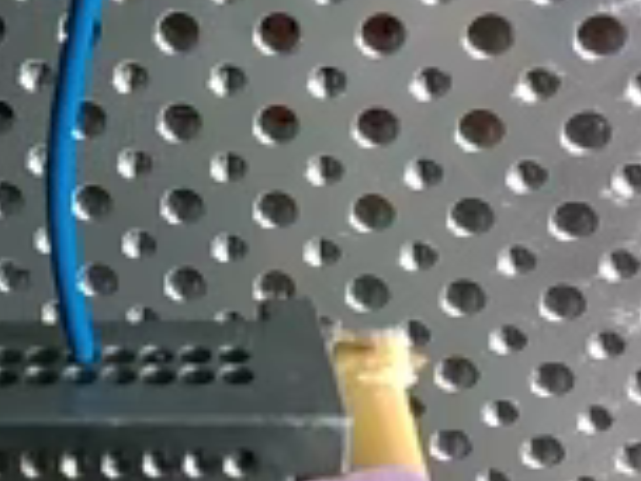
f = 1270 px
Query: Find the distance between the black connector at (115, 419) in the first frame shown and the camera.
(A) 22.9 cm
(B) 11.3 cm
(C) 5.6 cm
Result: (B)
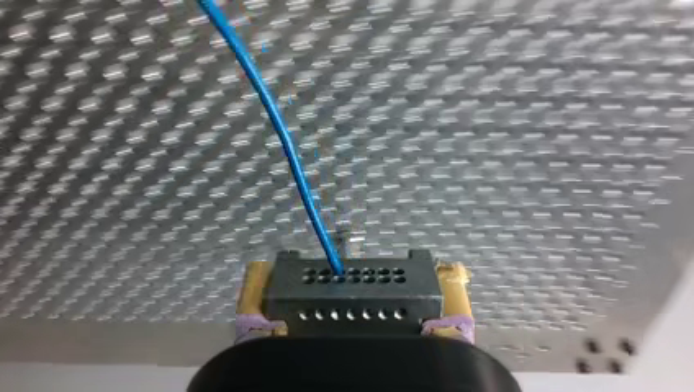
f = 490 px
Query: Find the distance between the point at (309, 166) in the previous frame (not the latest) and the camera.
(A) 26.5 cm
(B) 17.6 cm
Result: (A)
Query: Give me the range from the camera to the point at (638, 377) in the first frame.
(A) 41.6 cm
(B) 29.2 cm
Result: (B)
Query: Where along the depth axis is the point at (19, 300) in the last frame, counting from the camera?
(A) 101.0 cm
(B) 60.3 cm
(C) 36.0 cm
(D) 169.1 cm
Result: (C)
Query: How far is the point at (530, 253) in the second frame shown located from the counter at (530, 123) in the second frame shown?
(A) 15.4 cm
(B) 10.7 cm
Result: (B)
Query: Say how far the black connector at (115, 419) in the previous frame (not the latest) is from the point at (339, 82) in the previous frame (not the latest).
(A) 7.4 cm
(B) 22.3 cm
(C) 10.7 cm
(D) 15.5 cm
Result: (D)
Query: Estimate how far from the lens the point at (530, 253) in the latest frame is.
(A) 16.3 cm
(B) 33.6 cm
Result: (B)
